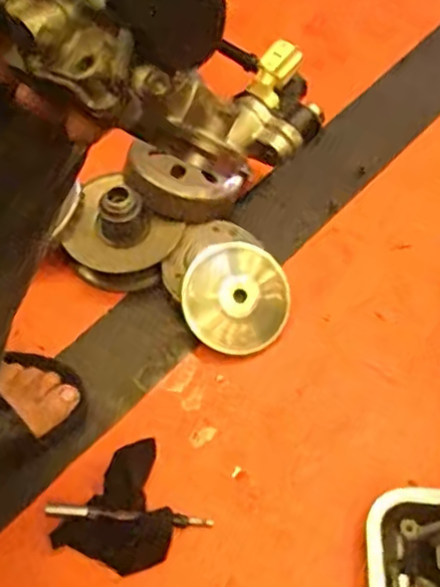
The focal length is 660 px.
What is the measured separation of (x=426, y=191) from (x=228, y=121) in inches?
25.14

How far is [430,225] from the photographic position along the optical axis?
31.07 inches

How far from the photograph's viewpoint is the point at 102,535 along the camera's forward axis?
0.587 m

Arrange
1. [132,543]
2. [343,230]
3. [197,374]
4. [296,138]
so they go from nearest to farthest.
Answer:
[296,138], [132,543], [197,374], [343,230]

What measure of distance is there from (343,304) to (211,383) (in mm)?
173

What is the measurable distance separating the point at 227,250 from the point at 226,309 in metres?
0.066

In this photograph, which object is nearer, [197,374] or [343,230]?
[197,374]

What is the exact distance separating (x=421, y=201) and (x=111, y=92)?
0.666 m

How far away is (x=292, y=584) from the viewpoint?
573 millimetres

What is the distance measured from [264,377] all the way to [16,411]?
0.242m

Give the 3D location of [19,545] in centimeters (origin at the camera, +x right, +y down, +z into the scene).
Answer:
(-17.6, 22.2, 58.5)

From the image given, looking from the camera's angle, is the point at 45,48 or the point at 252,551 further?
the point at 252,551

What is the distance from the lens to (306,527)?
23.57 inches

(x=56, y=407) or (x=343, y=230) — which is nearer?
(x=56, y=407)

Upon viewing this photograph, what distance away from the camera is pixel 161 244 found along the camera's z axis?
0.709 metres

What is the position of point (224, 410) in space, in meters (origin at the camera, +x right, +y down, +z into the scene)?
(0.005, 0.117, 0.658)

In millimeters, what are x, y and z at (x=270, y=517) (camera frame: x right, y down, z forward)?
(48, 206, 607)

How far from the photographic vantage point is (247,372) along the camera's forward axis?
0.675 meters

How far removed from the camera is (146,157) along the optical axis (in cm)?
71.2

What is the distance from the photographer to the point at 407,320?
72.4 centimetres

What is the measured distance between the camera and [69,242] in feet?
2.340

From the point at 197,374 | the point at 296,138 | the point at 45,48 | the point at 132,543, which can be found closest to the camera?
the point at 45,48

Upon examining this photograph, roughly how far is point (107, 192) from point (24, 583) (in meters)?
0.384
